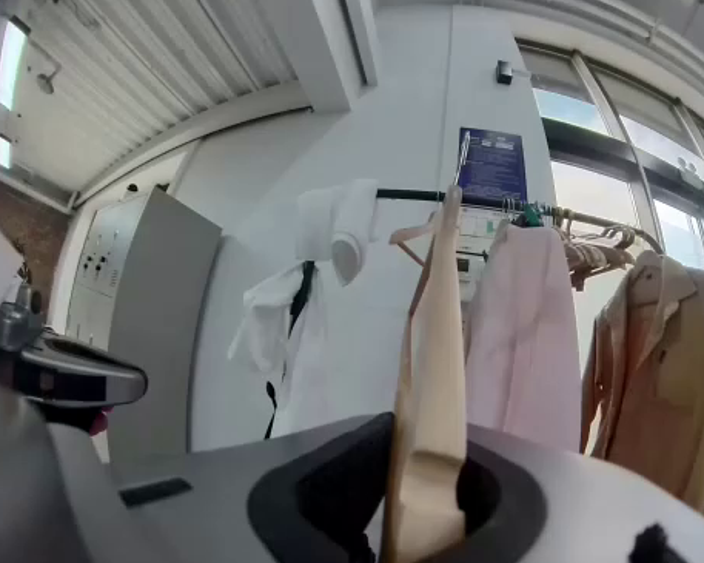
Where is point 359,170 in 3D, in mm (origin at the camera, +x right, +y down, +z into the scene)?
(24, -534, 1080)

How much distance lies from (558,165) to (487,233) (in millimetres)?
1154

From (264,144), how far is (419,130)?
956 millimetres

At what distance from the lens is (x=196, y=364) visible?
106.4 centimetres

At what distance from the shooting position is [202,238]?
1092 millimetres

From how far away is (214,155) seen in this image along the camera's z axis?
155.8cm

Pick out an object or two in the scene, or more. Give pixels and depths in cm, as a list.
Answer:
- black rail (421, 195): 56.8 cm

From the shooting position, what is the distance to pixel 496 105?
0.97 m

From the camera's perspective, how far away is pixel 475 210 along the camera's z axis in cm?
82.6

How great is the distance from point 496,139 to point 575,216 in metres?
0.71

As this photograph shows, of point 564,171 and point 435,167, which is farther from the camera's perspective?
point 564,171

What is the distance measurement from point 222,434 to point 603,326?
1570 mm

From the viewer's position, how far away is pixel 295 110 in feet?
4.60

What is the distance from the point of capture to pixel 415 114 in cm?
110.4

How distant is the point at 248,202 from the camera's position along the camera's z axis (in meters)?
1.24

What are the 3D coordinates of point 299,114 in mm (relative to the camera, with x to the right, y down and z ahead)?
(-374, -1078, 1380)

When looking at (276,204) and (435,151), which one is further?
(276,204)

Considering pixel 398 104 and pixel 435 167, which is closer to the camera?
pixel 435 167
